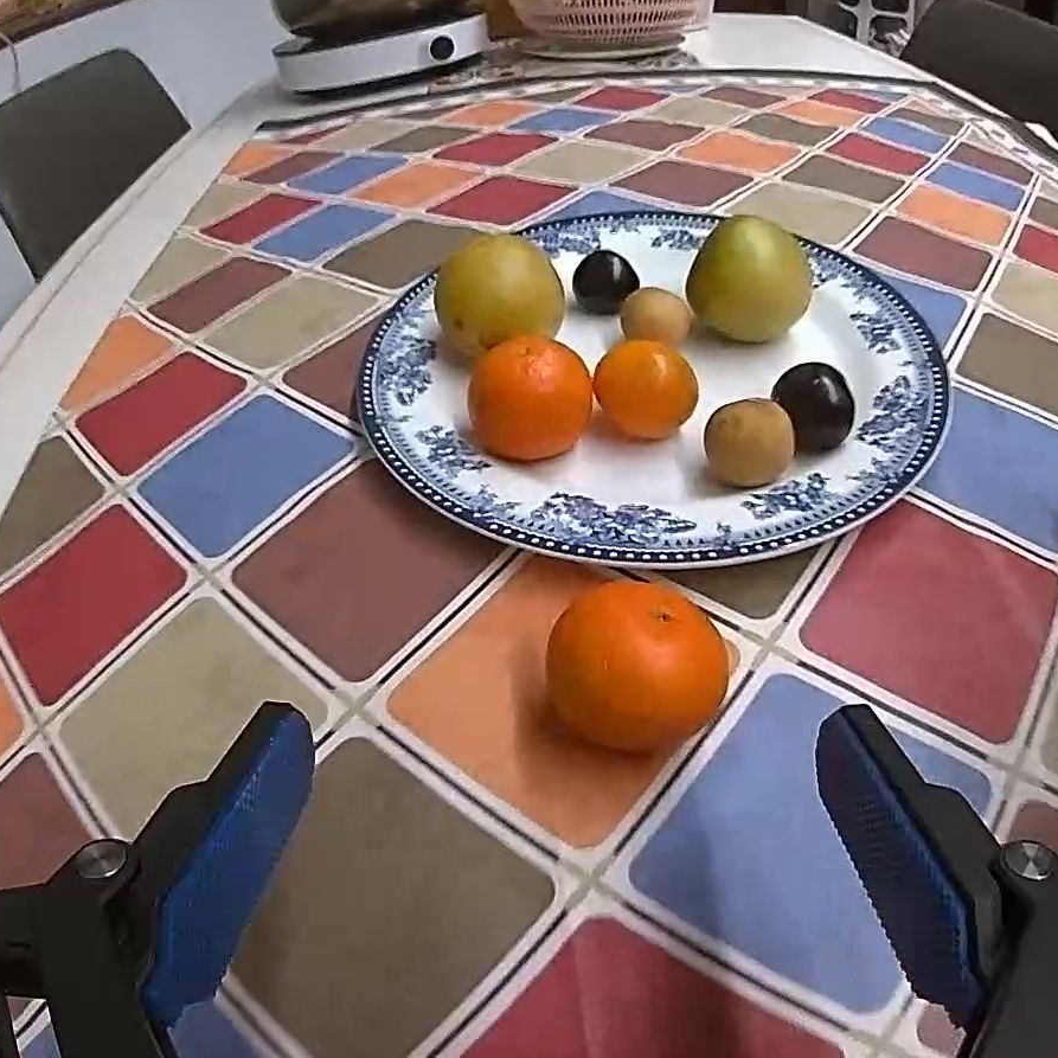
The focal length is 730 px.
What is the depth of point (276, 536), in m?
0.223
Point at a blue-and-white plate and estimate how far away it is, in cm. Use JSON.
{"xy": [616, 500], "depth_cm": 21.3}
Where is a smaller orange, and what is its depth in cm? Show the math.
Location: (642, 383)
Endpoints: (608, 350), (682, 423)
Span in pixels = sqrt((682 - 608)^2 + (423 - 350)^2) = 104 px
True span ≈ 3.3 cm
Depth = focal length * true span / span in pixels = 730 * 3.3 / 104 = 23.2 cm
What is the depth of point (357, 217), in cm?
40.2
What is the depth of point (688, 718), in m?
0.151
